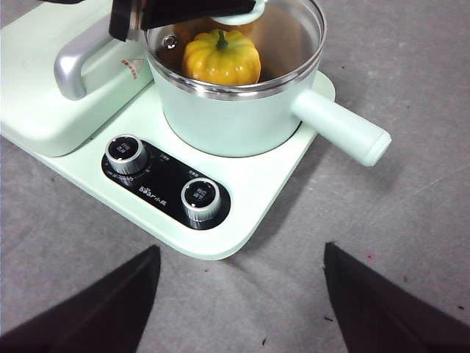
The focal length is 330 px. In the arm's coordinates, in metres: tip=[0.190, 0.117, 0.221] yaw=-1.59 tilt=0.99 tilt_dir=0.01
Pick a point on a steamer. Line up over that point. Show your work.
Steamer: pixel (242, 110)
Going straight down, the gripper lands at: (247, 344)
Error right in the picture ≈ -0.003 m
Error up in the picture ≈ 0.150 m
Picture right, in the arm's axes = (cos(yaw), sin(yaw)) = (cos(-1.59), sin(-1.59)) = (-0.019, -1.000)
Picture up, in the arm's axes = (-sin(yaw), cos(yaw)) = (1.000, -0.019)
Move = error right * picture right + error up * picture up = -0.003 * (-0.019, -1.000) + 0.150 * (1.000, -0.019) = (0.150, 0.000) m
New position = tip + move = (0.190, 0.117) + (0.150, 0.000) = (0.340, 0.117) m
Length of the move = sqrt(0.150^2 + 0.000^2) = 0.150 m
Lined up before the move (within 0.02 m)? 0.150 >= 0.02, so no
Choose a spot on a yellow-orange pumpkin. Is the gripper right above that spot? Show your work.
Yellow-orange pumpkin: pixel (221, 60)
Going straight down, the gripper lands at: (247, 344)
Error right in the picture ≈ -0.024 m
Error up in the picture ≈ 0.231 m
Picture right, in the arm's axes = (cos(yaw), sin(yaw)) = (cos(-1.59), sin(-1.59)) = (-0.019, -1.000)
Picture up, in the arm's axes = (-sin(yaw), cos(yaw)) = (1.000, -0.019)
Move = error right * picture right + error up * picture up = -0.024 * (-0.019, -1.000) + 0.231 * (1.000, -0.019) = (0.231, 0.020) m
New position = tip + move = (0.190, 0.117) + (0.231, 0.020) = (0.421, 0.137) m
Length of the move = sqrt(0.231^2 + 0.020^2) = 0.232 m
Lined up (within 0.02 m)? 0.232 >= 0.02, so no
